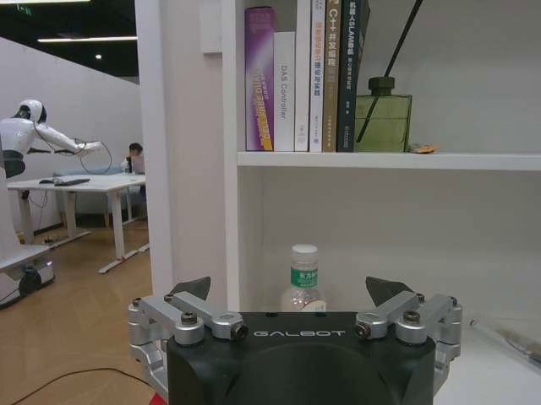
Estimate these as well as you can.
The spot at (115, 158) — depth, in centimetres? 493 centimeters
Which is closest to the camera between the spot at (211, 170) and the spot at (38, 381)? The spot at (211, 170)
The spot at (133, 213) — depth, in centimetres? 476 centimeters
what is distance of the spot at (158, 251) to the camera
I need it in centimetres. 76 centimeters
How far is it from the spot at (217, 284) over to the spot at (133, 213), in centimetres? 440 centimeters
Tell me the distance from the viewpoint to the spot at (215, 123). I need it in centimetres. 70 centimeters
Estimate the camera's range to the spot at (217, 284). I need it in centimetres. 77 centimeters
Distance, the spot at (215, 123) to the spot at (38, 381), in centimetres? 165 centimeters
